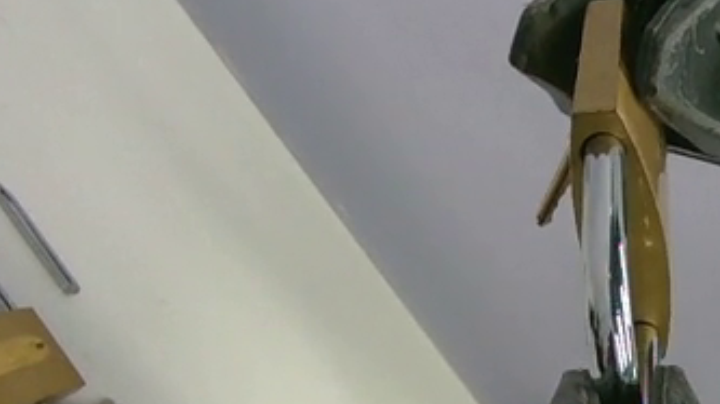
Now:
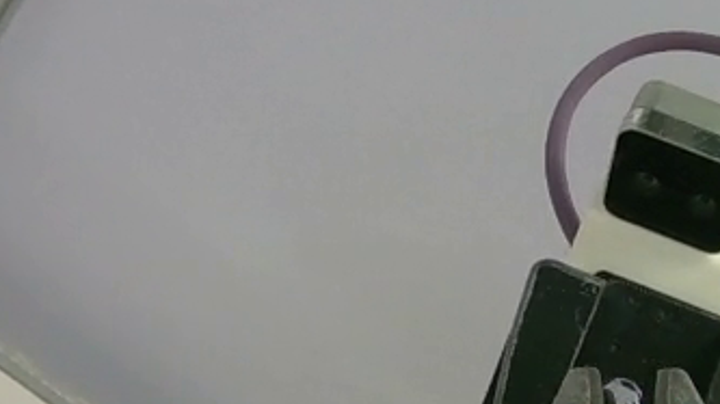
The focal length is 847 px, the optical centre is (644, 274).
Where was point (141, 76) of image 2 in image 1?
out of view
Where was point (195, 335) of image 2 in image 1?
[361, 13]
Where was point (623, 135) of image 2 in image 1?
moved
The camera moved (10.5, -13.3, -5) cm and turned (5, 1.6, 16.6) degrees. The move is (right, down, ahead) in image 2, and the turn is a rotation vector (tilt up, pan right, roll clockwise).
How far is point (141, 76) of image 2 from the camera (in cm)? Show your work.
Same point in image 1: out of view, so can't triangulate
Depth: about 70.4 cm
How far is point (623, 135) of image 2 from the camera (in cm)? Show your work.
Same point in image 1: it moved, so can't triangulate
Depth: about 24.1 cm
